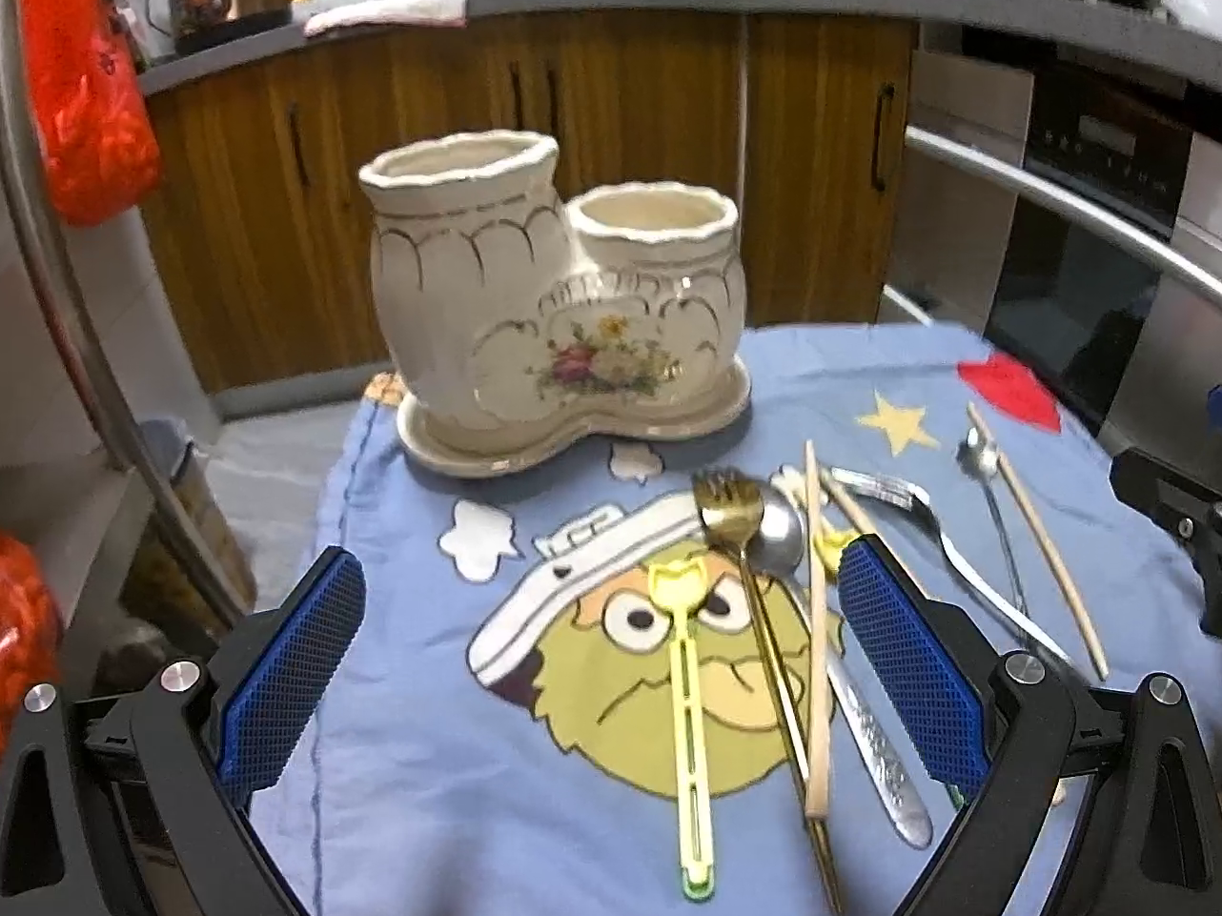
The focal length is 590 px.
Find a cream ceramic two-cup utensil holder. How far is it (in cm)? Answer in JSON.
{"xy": [536, 320], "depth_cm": 23.3}
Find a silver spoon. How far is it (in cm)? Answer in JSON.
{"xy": [774, 553], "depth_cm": 23.4}
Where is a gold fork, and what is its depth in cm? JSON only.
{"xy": [726, 497], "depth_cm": 25.3}
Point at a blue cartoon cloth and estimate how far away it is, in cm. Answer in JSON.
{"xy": [472, 815], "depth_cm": 14.8}
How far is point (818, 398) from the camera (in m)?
0.327
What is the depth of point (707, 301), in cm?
25.0
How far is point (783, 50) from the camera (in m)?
0.844
